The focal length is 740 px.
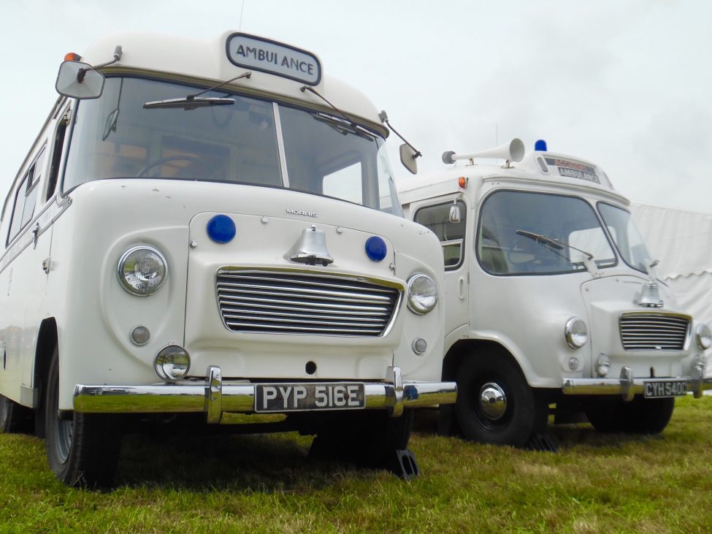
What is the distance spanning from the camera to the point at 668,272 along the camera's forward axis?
13.1 meters

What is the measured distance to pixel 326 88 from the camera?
5.12m

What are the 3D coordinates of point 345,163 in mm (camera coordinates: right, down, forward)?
(-76, -717, 5105)

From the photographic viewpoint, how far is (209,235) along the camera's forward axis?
3.85 metres

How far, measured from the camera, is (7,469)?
4.57 metres

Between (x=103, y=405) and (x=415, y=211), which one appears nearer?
(x=103, y=405)

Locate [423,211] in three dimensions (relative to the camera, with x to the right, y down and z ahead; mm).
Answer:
(680, -556, 7404)

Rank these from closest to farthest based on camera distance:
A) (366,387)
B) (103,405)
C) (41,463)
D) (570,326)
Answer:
1. (103,405)
2. (366,387)
3. (41,463)
4. (570,326)

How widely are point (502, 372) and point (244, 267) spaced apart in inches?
131

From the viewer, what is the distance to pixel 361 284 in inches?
164

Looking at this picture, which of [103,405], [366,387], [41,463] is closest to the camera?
[103,405]

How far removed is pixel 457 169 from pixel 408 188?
620 millimetres

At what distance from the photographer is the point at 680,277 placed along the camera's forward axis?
12886 mm

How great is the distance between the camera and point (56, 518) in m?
3.40

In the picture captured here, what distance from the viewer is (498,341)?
6.30 meters

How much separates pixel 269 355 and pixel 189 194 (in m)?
0.95

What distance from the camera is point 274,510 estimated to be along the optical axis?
3728mm

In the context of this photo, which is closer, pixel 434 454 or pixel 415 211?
pixel 434 454

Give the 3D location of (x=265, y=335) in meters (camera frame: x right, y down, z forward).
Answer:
(-0.47, 0.35, 3.81)

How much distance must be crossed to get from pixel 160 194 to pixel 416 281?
166cm

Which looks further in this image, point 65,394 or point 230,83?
point 230,83

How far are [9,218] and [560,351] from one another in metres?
5.75

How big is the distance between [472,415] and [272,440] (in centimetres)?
178
